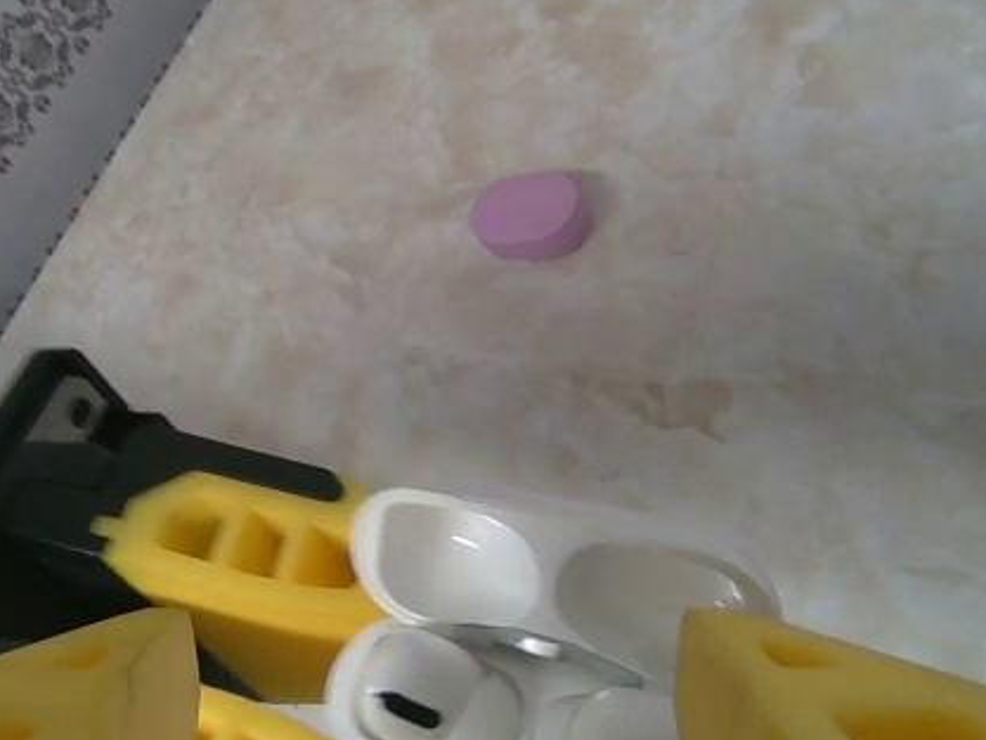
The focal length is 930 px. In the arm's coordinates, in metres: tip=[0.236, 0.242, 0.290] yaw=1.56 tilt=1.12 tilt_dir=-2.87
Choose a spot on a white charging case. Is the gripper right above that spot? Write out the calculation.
White charging case: at (580, 578)
Spot straight below the gripper: (570, 710)
Error right in the picture ≈ 0.005 m
Error up in the picture ≈ 0.016 m
Picture right, in the arm's axes = (cos(yaw), sin(yaw)) = (cos(1.56), sin(1.56)) = (0.011, 1.000)
Picture up, in the arm's axes = (-sin(yaw), cos(yaw)) = (-1.000, 0.011)
Move = error right · picture right + error up · picture up = 0.005 · (0.011, 1.000) + 0.016 · (-1.000, 0.011) = (-0.016, 0.005) m
New position = tip + move = (0.236, 0.242) + (-0.016, 0.005) = (0.220, 0.247) m
Distance to move = √((-0.016)² + 0.005²) = 0.017 m
Lined up (within 0.02 m)? 0.017 < 0.02, so yes
